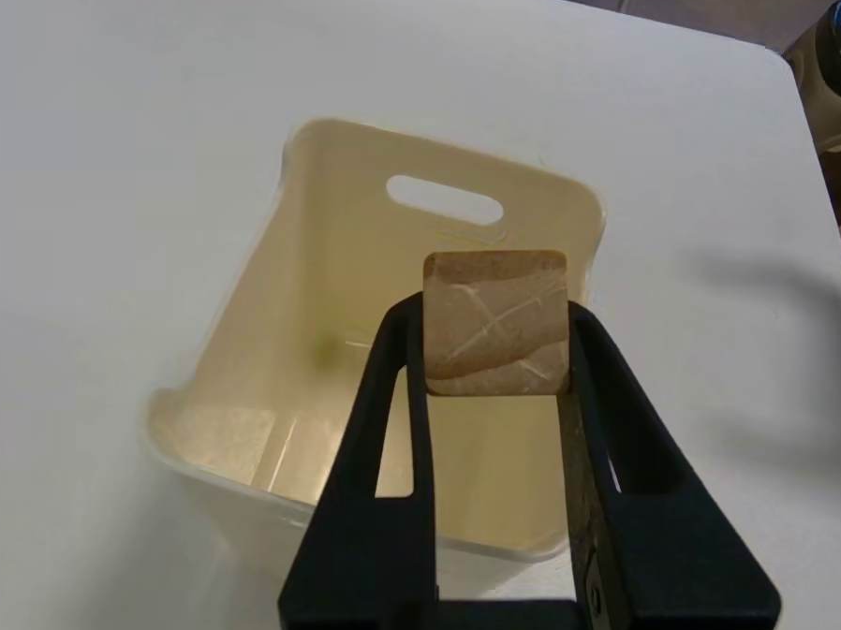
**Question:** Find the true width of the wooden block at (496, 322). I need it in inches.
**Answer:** 1.0 inches.

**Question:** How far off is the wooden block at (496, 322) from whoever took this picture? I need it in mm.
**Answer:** 109 millimeters.

